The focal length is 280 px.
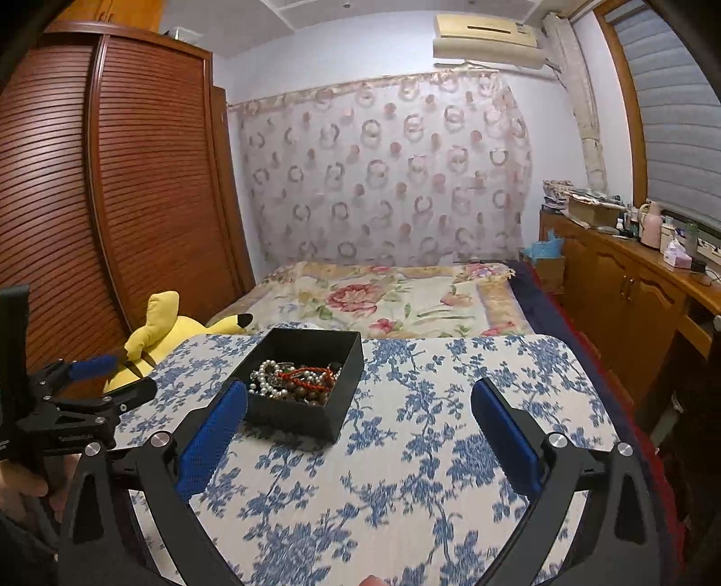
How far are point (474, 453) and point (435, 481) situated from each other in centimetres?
4.8

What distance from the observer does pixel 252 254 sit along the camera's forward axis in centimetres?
229.5

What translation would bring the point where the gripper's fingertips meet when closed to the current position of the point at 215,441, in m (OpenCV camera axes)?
(-0.049, 0.010, -0.053)

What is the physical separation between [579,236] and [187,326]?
6.550 feet

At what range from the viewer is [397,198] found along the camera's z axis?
1.994m

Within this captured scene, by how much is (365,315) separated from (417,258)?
1243mm

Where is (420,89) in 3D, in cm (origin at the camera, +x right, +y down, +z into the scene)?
(45.5, -159.1, 157.9)

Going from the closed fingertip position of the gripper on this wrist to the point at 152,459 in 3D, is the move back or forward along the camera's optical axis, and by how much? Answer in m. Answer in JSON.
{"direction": "back", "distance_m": 0.079}

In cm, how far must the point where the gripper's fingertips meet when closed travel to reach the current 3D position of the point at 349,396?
18.8

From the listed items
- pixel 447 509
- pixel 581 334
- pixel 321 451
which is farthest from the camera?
pixel 581 334

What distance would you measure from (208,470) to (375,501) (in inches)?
7.24

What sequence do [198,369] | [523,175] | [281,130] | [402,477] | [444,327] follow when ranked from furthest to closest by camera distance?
[281,130]
[523,175]
[444,327]
[198,369]
[402,477]

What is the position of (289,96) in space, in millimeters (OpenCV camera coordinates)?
(-561, -1672, 1734)

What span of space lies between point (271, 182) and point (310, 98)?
789 mm

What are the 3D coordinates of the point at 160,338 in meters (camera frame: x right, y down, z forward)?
(-0.557, 0.098, 0.632)

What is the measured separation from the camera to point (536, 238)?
74.42 inches

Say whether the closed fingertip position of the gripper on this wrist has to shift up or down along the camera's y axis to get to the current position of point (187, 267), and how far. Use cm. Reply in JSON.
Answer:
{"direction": "up", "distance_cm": 19.6}

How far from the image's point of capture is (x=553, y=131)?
4.791 ft

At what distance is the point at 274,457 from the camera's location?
24.7 cm

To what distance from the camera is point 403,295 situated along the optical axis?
1.218 m

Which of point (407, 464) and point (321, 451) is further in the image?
point (321, 451)

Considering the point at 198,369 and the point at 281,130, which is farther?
the point at 281,130

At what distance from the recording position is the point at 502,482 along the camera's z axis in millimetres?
186

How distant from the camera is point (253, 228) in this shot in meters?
2.267

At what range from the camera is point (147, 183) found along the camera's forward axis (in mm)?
766

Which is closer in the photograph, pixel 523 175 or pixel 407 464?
pixel 407 464

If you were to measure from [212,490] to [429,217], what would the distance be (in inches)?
83.18
